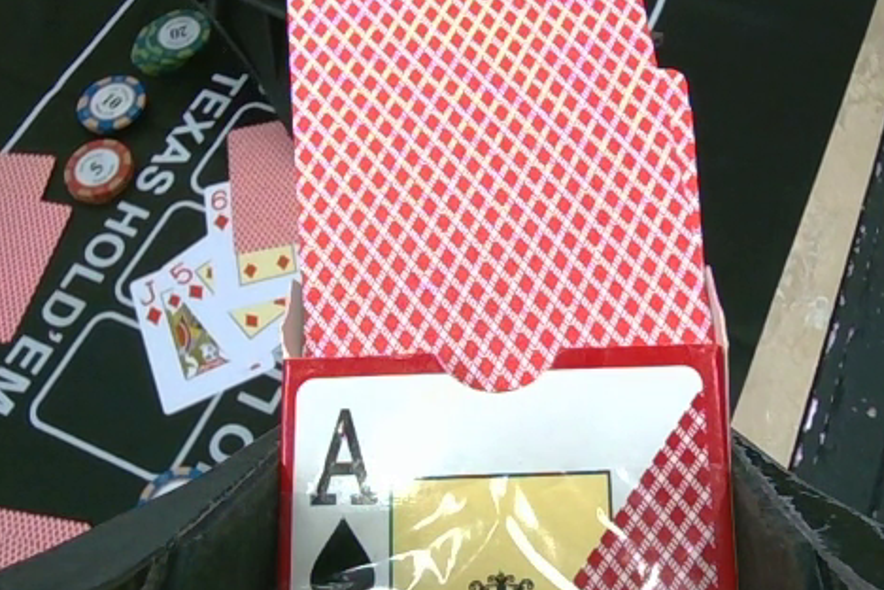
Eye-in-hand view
Question: Which half of the photo, left or right, would you crop off to keep the red chip at (99, 169)?
Answer: right

Question: If this photo were flipped vertically, top to bottom, would the card at (461, 490) be on the right or left side of the red chip at (99, 169)?
Answer: right

Question: Would the lens need a longer focus distance for the card at (461, 490) than for the red chip at (99, 169)?
Answer: no

Question: Zoomed in at the bottom of this image and scrolling up, which of the red chip at (99, 169) or the card at (461, 490) comes into view first?
Answer: the card

